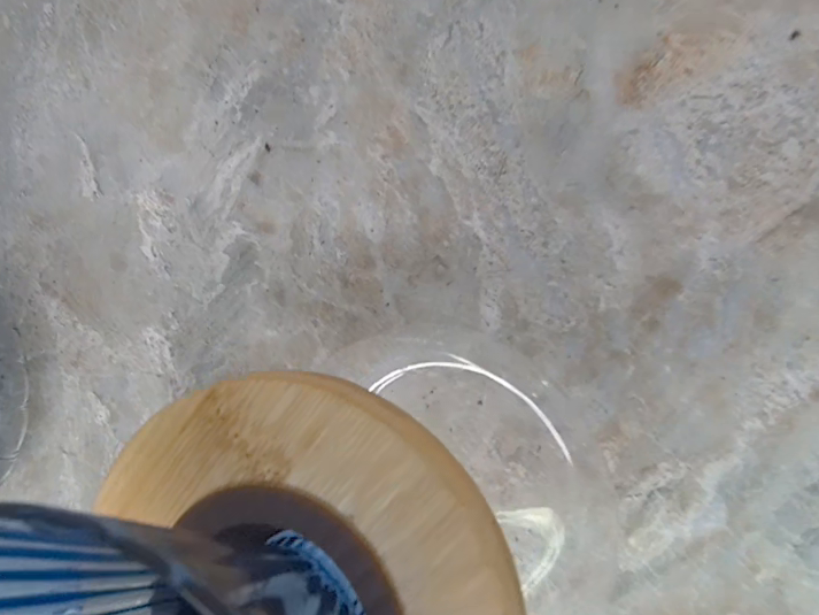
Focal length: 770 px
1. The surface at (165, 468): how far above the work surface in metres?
0.122 m.
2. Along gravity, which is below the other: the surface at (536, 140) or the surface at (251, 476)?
The surface at (536, 140).
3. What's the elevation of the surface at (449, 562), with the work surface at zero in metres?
0.122 m.
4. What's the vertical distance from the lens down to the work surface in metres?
0.255 m.
